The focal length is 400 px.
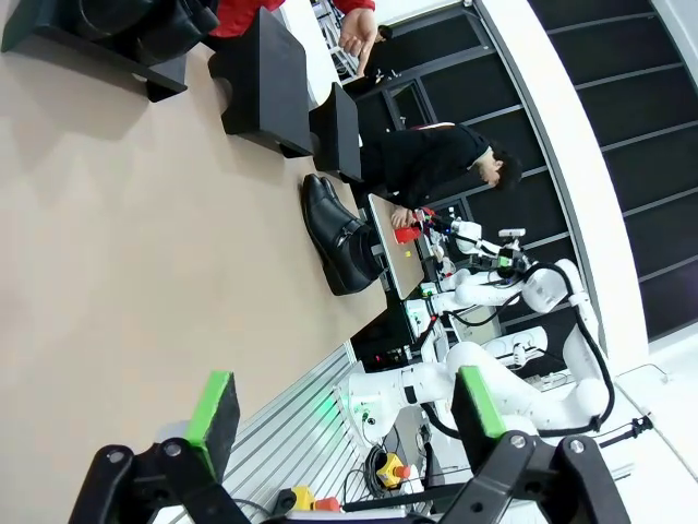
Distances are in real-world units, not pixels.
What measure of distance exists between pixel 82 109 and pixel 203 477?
0.383 m

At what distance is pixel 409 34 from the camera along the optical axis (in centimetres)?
447.9

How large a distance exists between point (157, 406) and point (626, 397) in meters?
4.243

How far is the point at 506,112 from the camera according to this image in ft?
13.570

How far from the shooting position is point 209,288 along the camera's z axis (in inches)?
17.82

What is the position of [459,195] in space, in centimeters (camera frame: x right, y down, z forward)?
(126.6, -81.9, 433.8)

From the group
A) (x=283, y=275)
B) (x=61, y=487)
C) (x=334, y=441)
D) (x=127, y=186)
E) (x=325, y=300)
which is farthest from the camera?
(x=334, y=441)

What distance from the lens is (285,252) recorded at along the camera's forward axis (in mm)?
682

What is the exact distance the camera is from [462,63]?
14.026 ft

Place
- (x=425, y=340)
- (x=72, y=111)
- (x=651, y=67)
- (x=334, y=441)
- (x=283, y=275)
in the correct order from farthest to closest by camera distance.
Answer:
(x=651, y=67) → (x=425, y=340) → (x=334, y=441) → (x=283, y=275) → (x=72, y=111)

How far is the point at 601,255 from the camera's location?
3.663 m

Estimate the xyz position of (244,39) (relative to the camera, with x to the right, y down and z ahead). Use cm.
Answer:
(-17.5, -38.5, 57.7)

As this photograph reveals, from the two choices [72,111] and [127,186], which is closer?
[72,111]

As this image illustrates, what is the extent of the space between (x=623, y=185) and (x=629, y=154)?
36.8 centimetres

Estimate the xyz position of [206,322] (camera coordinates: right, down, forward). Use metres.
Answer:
(-0.160, 0.062, 0.426)

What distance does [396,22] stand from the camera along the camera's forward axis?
4.374m

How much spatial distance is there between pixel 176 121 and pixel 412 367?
850mm

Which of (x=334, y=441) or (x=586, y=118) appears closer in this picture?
(x=334, y=441)

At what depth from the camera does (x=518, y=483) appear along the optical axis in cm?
10.9

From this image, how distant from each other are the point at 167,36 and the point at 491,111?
4637 mm

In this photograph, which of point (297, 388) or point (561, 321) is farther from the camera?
point (561, 321)

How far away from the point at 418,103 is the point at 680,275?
379.3 cm

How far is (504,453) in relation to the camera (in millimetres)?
112
